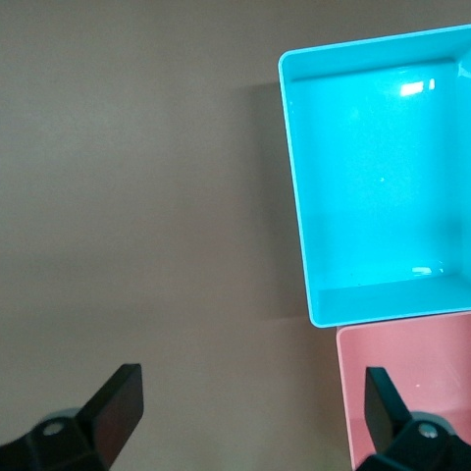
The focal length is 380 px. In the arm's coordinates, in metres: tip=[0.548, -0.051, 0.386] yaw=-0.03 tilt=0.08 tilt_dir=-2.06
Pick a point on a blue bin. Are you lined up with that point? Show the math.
Blue bin: at (395, 118)
Going straight down, the gripper lands at: (281, 227)
Error right in the image ~ 0.156 m
Error up in the image ~ 0.150 m
Image right, in the arm's axes = (cos(yaw), sin(yaw)) = (cos(-0.03), sin(-0.03)) = (1.000, -0.030)
Image up, in the arm's axes = (-sin(yaw), cos(yaw)) = (0.030, 1.000)
Move = error right * image right + error up * image up = 0.156 * (1.000, -0.030) + 0.150 * (0.030, 1.000) = (0.161, 0.145) m
Target = tip + move = (0.548, -0.051) + (0.161, 0.145) = (0.709, 0.094) m
Length of the move = sqrt(0.161**2 + 0.145**2) = 0.217 m
Lined up (within 0.02 m)? 0.217 >= 0.02, so no
